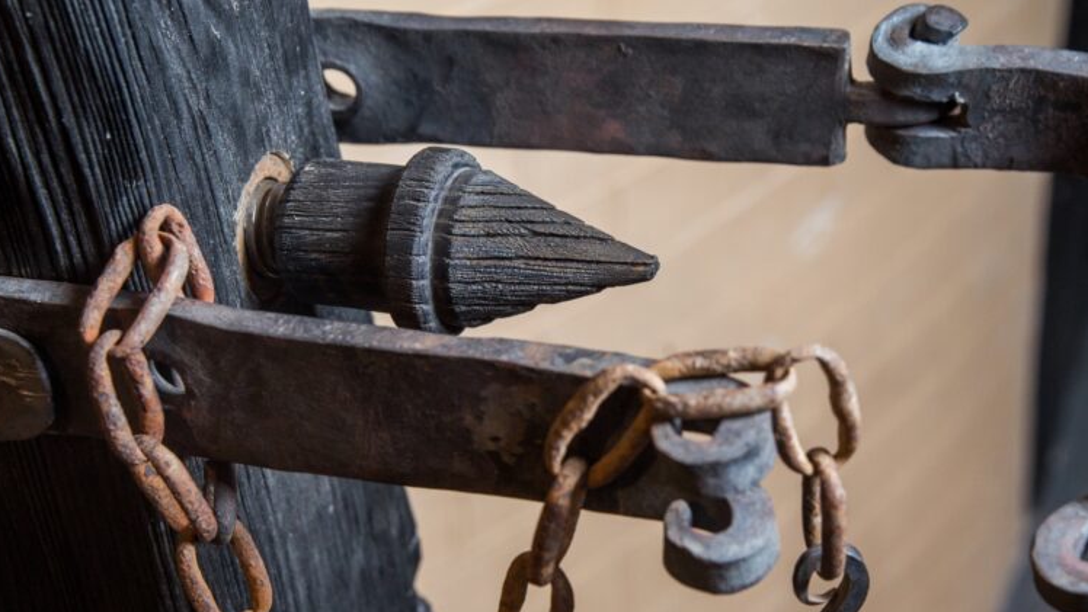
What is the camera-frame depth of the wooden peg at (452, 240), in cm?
55.9
